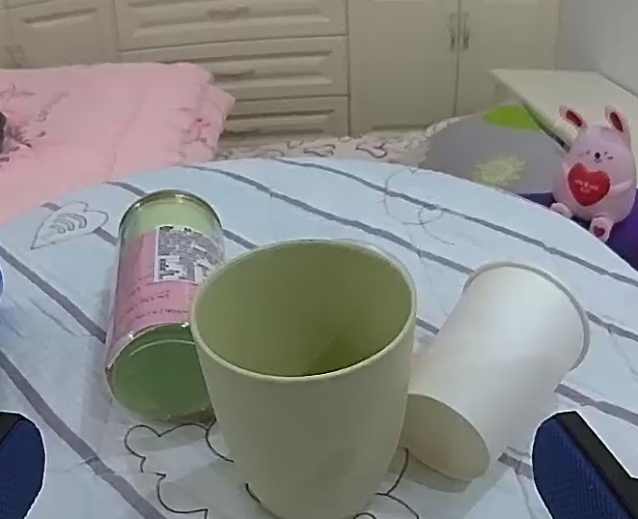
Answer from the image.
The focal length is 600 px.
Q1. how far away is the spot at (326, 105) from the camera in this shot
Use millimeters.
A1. 2081

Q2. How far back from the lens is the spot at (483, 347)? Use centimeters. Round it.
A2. 25

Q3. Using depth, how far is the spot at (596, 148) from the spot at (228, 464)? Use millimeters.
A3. 608

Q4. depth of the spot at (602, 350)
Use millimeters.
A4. 320

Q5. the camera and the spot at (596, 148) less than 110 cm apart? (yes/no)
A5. yes

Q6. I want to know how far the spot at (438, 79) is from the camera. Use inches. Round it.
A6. 81

